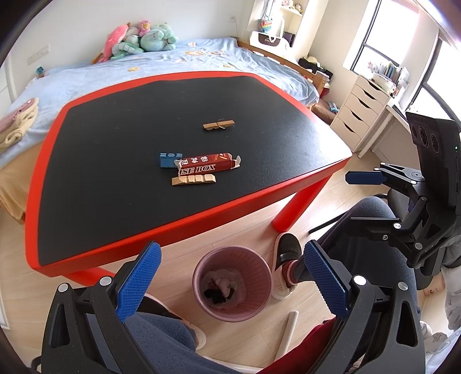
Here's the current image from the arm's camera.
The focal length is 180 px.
Question: What's the distance to the bed near (172, 66) from the camera position?
a. 36.5 centimeters
b. 68.6 centimeters
Answer: b

Question: Is it the pink bin near (232, 283) or the wooden clothespin near (218, 125) that's closer to the camera?
a. the wooden clothespin
b. the pink bin
Answer: a

Question: Judging from the image, how far is the pink bin near (232, 283) from the bed near (172, 66)?
a. 59.9 centimeters
b. 35.4 centimeters
c. 101.4 centimeters
Answer: c

Question: What is the true 3D distance from the tan strip near (193, 180) to the red box near (206, 164)?
a. 4.9 centimeters
b. 2.9 centimeters
c. 14.0 centimeters
d. 8.3 centimeters
Answer: b

Question: Let me know the depth of the red box near (206, 164).
a. 24.1 centimeters
b. 52.8 centimeters
Answer: a

Question: Please report the distance between the lens and the white stick near (288, 330).
a. 49.0 centimeters
b. 34.9 centimeters
Answer: a

Question: Any idea how wide the red box near (206, 164) is?
a. 2.7 centimeters
b. 4.3 centimeters
Answer: a

